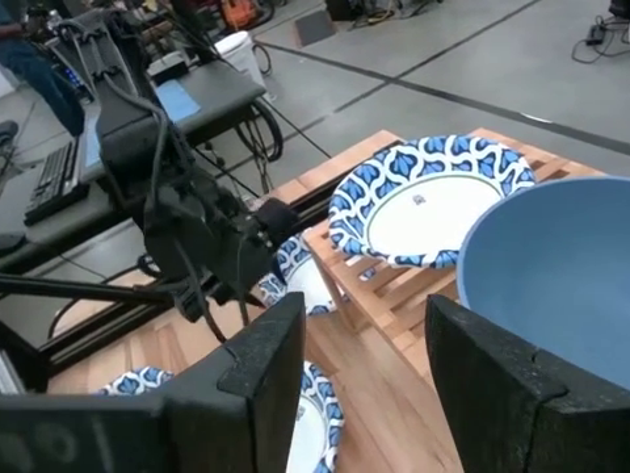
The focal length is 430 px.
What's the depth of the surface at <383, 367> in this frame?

around 0.515 m

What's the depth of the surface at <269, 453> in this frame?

around 0.069 m

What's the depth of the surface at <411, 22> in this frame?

around 4.385 m

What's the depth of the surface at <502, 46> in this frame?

around 3.300 m

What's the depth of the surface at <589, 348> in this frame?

around 0.211 m

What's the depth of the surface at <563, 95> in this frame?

around 2.529 m

